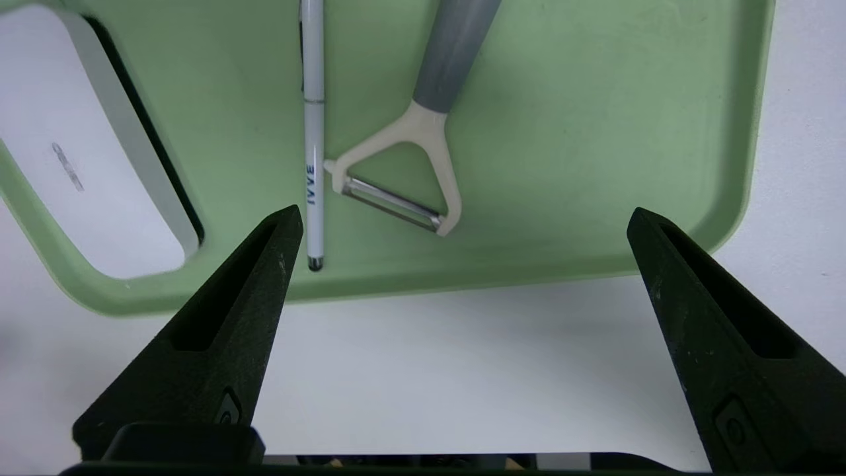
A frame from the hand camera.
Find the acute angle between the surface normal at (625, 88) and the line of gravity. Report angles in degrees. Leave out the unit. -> 0
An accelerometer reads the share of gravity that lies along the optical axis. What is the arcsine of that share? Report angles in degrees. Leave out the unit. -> 64
